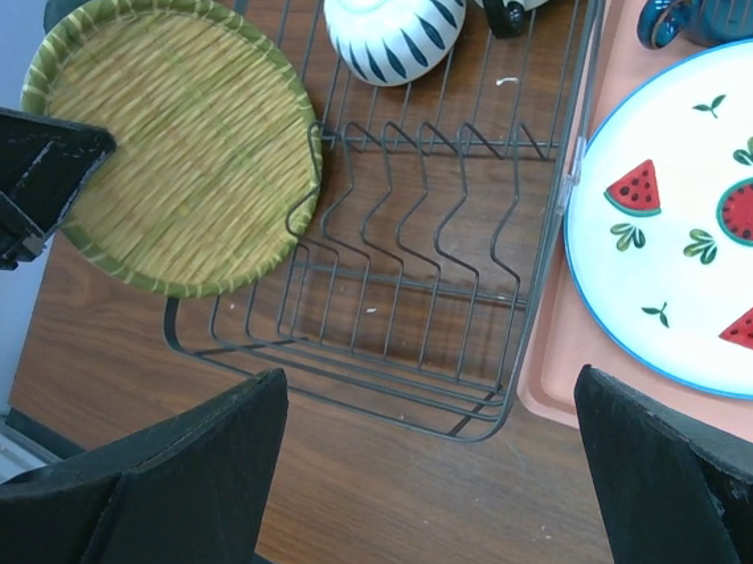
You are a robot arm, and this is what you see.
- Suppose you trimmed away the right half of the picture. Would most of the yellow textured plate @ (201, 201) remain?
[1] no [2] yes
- 2
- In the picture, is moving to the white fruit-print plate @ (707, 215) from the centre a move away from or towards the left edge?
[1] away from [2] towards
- 1
